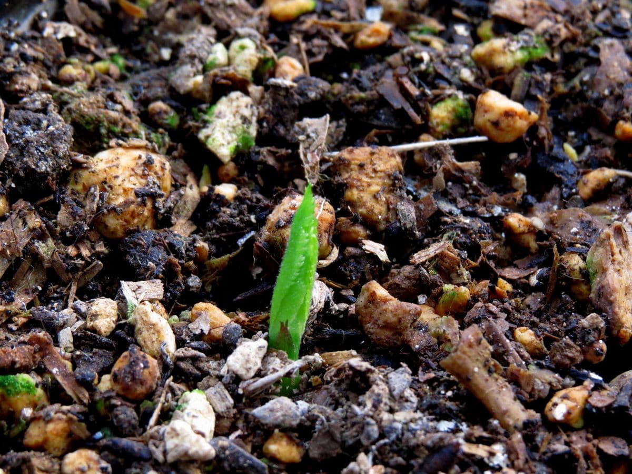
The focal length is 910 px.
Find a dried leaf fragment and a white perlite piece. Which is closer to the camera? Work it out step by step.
Dried leaf fragment: at (487, 381), depth ≈ 11.7 cm
White perlite piece: at (230, 126), depth ≈ 15.9 cm
Comparison: 11.7 < 15.9
Closer: dried leaf fragment
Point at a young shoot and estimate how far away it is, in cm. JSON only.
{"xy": [296, 280], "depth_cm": 12.1}
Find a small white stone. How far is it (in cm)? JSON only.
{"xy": [196, 413], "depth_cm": 11.6}
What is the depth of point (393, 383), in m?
0.119
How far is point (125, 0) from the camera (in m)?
0.184
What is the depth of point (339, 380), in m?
0.122
